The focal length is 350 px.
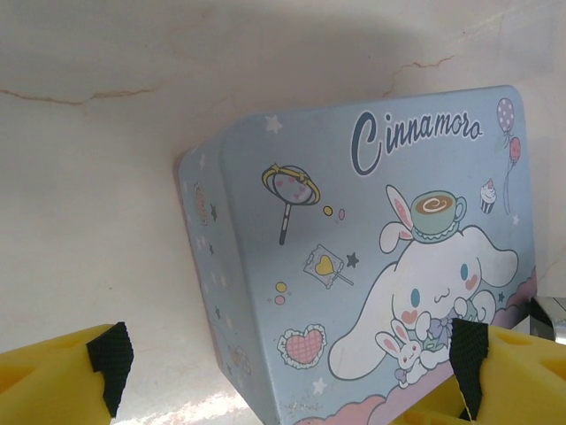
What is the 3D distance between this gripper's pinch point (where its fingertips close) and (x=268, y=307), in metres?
0.019

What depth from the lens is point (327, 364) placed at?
123mm

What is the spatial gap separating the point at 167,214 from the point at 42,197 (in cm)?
5.1

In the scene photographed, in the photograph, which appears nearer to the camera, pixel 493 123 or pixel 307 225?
pixel 307 225

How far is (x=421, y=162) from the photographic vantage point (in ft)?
0.474

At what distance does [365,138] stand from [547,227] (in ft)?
1.108

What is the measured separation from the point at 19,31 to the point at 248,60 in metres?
0.099

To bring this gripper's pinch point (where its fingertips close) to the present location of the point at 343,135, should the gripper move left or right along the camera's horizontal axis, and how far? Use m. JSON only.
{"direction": "right", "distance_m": 0.020}

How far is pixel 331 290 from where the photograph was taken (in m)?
0.123

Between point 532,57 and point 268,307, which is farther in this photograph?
point 532,57

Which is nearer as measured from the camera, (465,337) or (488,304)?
(465,337)

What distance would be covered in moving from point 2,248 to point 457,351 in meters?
0.166

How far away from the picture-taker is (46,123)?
14.3 centimetres

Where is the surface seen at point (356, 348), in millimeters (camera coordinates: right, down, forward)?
(27, 51, 130)

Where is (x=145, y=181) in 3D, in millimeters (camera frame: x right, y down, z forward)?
(-65, -15, 163)

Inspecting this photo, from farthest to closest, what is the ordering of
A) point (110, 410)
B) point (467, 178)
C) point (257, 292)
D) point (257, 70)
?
point (257, 70)
point (467, 178)
point (257, 292)
point (110, 410)

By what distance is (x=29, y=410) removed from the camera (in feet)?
0.199

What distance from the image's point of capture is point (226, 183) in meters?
0.106

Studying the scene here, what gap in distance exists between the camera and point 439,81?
265mm

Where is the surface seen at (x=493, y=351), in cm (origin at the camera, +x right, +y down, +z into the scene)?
(4.6, 3.1, 7.6)

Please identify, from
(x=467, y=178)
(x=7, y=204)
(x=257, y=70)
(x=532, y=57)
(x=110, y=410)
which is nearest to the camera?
(x=110, y=410)

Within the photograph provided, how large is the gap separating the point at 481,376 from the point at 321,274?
55 millimetres

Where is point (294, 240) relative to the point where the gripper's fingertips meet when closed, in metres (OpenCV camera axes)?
(0.002, -0.026, 0.022)

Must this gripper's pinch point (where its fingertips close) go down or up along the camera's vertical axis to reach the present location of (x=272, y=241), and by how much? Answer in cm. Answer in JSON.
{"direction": "up", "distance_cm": 2.6}

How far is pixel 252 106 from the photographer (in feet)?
0.619

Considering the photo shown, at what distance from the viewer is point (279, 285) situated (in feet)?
0.370

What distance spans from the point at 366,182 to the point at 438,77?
184 millimetres
